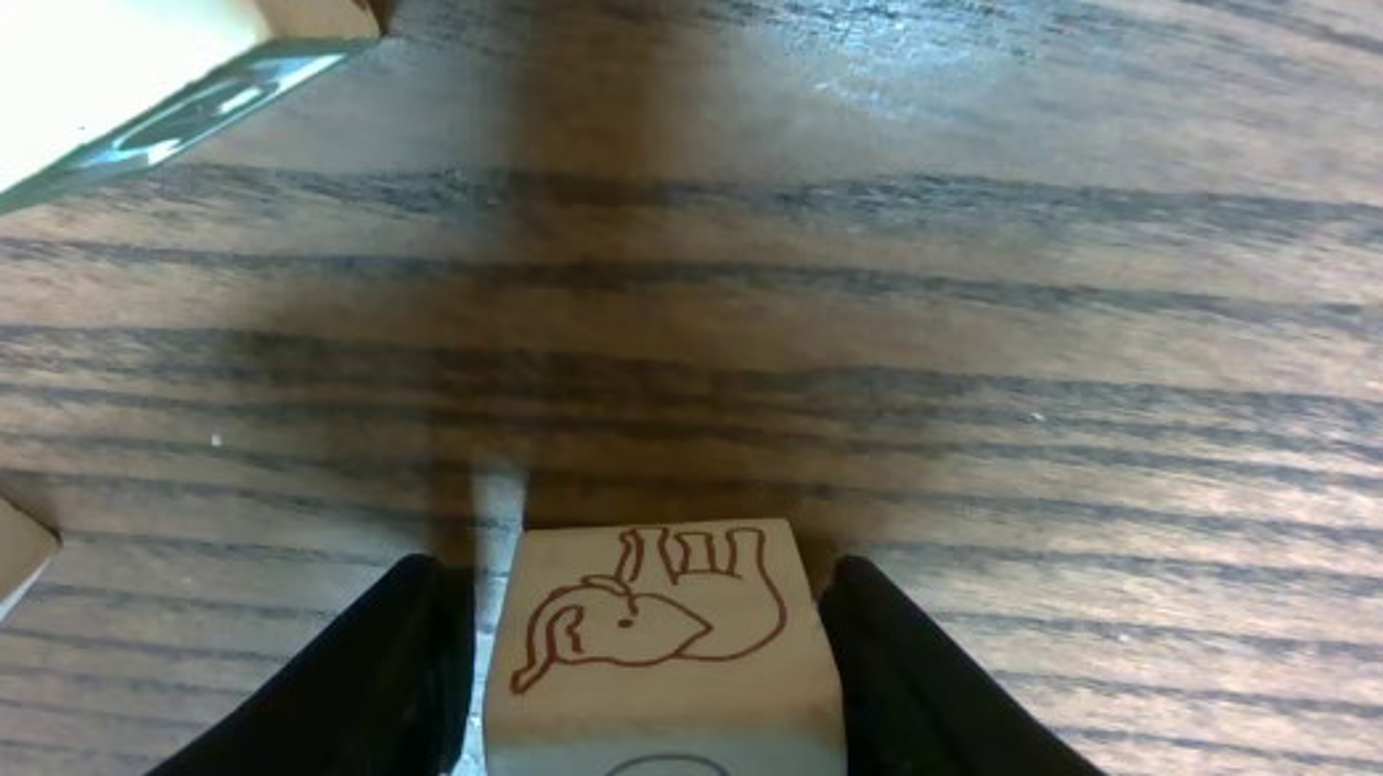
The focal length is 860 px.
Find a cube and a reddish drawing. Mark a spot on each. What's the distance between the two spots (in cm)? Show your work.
Cube: at (663, 674), depth: about 7.4 cm
Reddish drawing: at (687, 605), depth: about 8.1 cm
Difference across the image: about 0.4 cm
Depth difference = 8.1 - 7.4 = 0.7 cm
Distance = sqrt(difference across the image^2 + depth difference^2) = sqrt(0.4^2 + 0.7^2) = 0.8 cm
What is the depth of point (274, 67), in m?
0.067
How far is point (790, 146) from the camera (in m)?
0.086
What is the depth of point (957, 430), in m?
0.094
